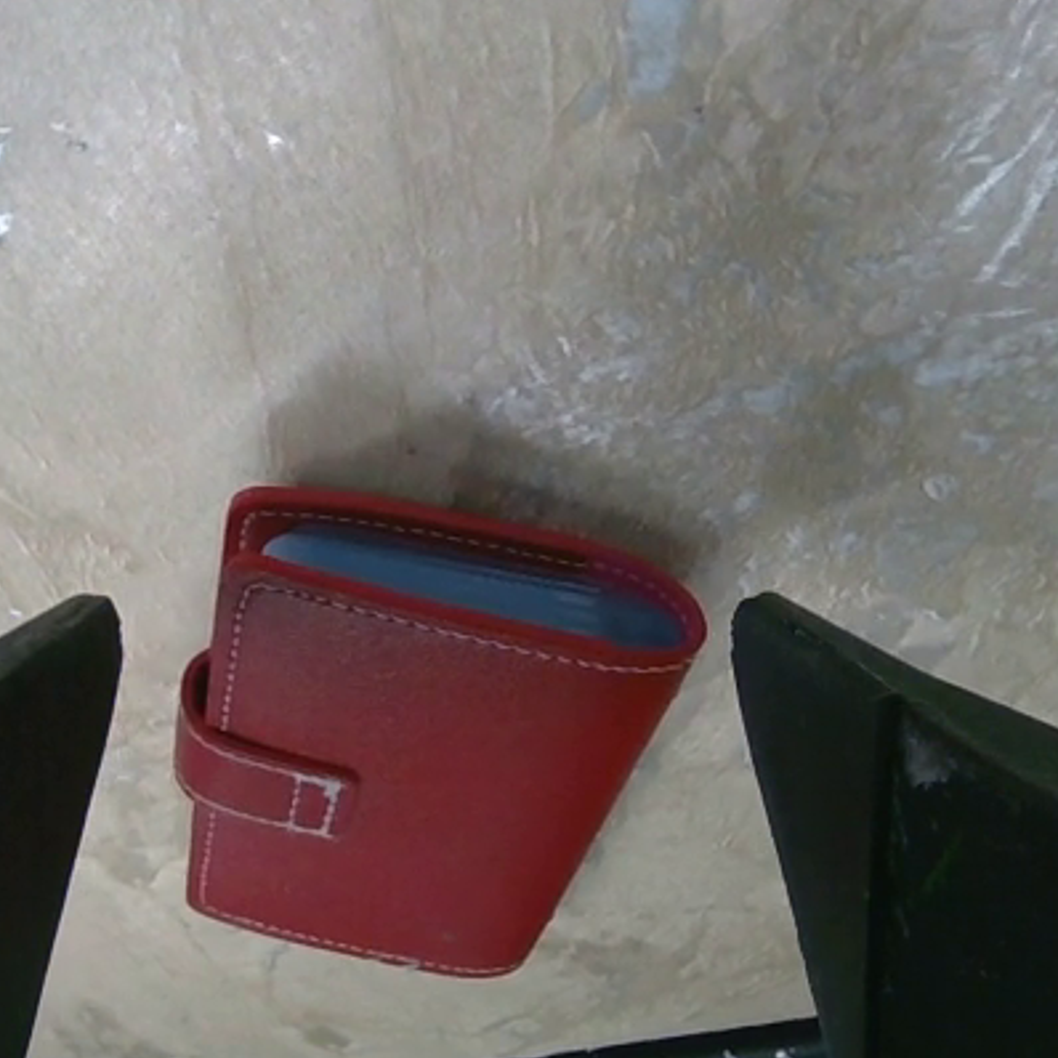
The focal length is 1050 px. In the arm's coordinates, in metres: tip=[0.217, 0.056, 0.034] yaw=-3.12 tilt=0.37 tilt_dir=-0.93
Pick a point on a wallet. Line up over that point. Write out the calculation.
Wallet: at (423, 703)
Where the gripper would land: (431, 597)
Offset right in the picture ≈ -0.001 m
Offset up in the picture ≈ -0.020 m
Picture right, in the arm's axes = (cos(yaw), sin(yaw)) = (cos(-3.12), sin(-3.12)) = (-1.000, -0.022)
Picture up, in the arm's axes = (-sin(yaw), cos(yaw)) = (0.022, -1.000)
Move = offset right * picture right + offset up * picture up = -0.001 * (-1.000, -0.022) + (-0.020) * (0.022, -1.000) = (0.001, 0.020) m
Goal = tip + move = (0.217, 0.056) + (0.001, 0.020) = (0.218, 0.076) m
Distance to move = sqrt(0.001^2 + 0.020^2) = 0.02002 m
Lined up before the move (within 0.02 m)? 0.02002 >= 0.02, so no
